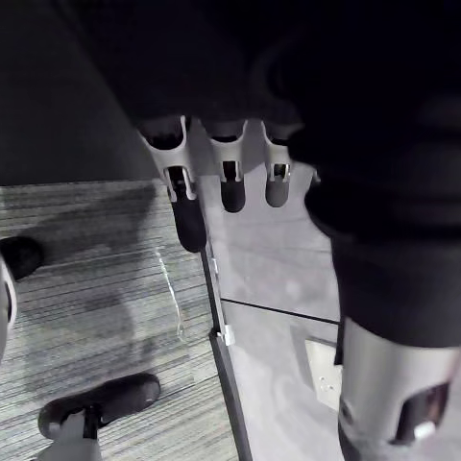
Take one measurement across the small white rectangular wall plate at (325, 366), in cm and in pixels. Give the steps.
Physical span ≈ 9.7 cm
Endpoints: (320, 342), (334, 409)
Span in pixels = sqrt((334 - 320)^2 + (409 - 342)^2) = 68 px
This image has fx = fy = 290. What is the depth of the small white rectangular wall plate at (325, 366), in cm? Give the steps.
Depth = focal length * physical span / span in pixels = 290 * 9.7 / 68 = 41.4 cm
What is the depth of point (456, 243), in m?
0.063
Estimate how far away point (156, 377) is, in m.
0.655
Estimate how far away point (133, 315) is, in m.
0.634
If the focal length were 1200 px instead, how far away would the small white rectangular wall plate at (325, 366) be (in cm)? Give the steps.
Depth = focal length * physical span / span in pixels = 1200 * 9.7 / 68 = 171.2 cm
